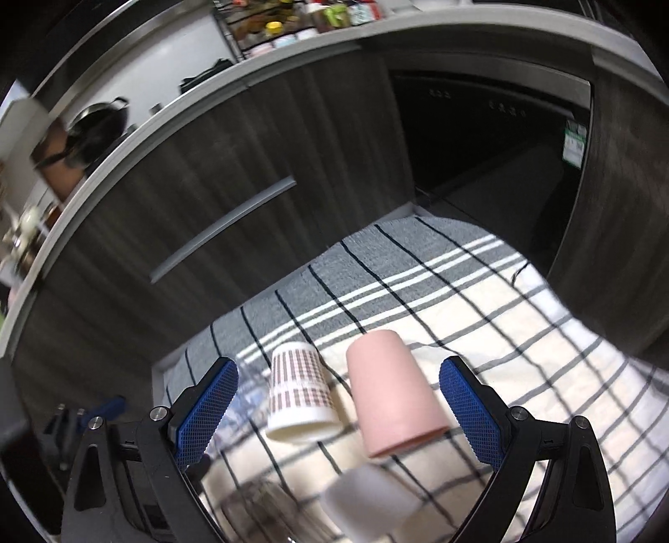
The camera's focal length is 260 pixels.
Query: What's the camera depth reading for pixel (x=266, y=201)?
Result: Approx. 74.5 centimetres.
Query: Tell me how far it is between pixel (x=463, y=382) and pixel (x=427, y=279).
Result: Approx. 23.7 centimetres.
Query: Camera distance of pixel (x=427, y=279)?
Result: Approx. 31.2 centimetres.
